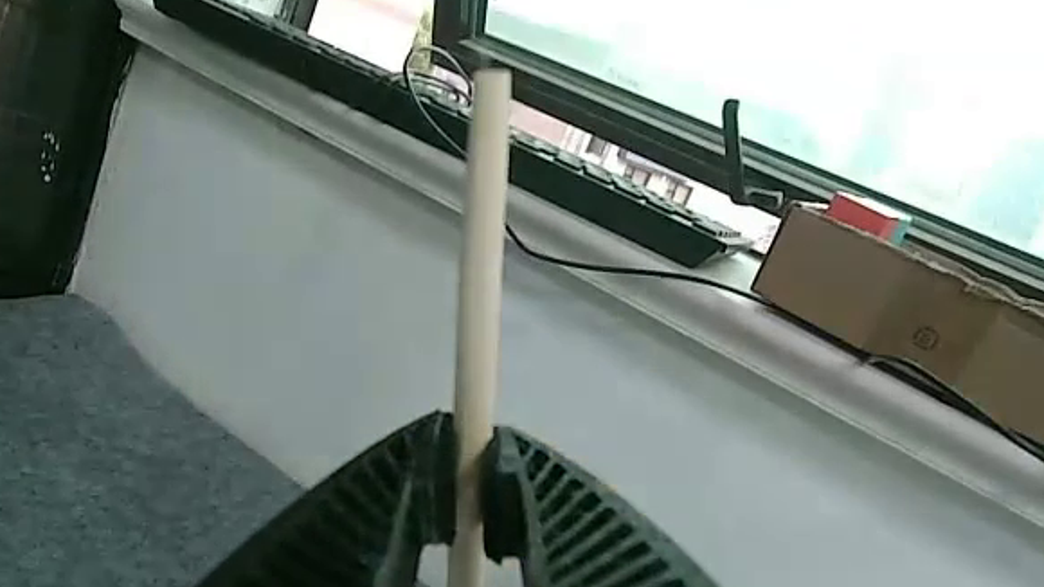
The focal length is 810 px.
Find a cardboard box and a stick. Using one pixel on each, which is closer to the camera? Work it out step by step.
Cardboard box: pixel (900, 301), depth ≈ 36.3 cm
Stick: pixel (485, 215), depth ≈ 12.4 cm
Comparison: 12.4 < 36.3
Closer to the camera: stick
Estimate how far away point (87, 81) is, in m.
0.615
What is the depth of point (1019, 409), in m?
0.340
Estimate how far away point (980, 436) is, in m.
0.348
